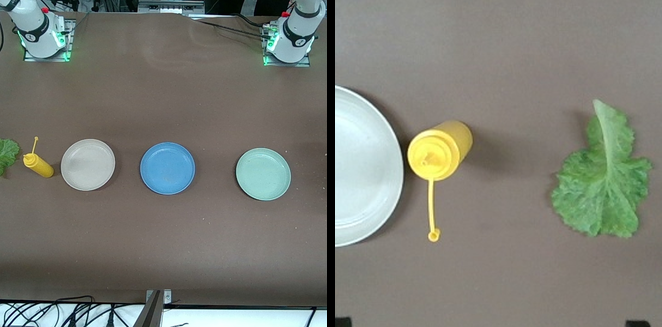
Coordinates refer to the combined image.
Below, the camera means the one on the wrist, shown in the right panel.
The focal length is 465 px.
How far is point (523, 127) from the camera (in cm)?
56.1
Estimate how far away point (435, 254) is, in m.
0.59
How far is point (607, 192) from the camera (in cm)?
55.5
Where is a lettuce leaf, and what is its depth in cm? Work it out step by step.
Location: (601, 180)
Opposite edges: (581, 232), (633, 130)
Apparent size = √((633 − 581)² + (232 − 130)²) = 114 px
Actual size ≈ 13.8 cm
Depth = focal length × actual size ÷ apparent size = 465 × 13.8 ÷ 114 = 56.3 cm
